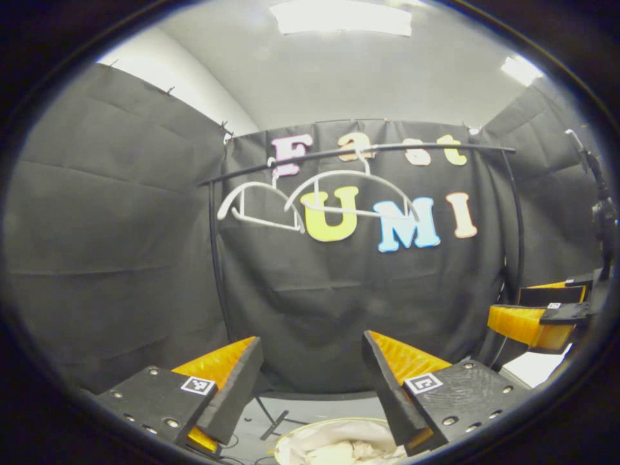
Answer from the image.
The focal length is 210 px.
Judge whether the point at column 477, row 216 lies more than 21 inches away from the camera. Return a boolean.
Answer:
true
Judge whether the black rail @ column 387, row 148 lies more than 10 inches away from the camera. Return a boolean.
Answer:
true
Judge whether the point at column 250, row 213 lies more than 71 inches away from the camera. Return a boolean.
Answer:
false
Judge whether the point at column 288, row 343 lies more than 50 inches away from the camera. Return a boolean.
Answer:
false
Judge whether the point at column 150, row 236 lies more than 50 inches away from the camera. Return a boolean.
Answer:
false
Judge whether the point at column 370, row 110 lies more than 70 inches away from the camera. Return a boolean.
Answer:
true
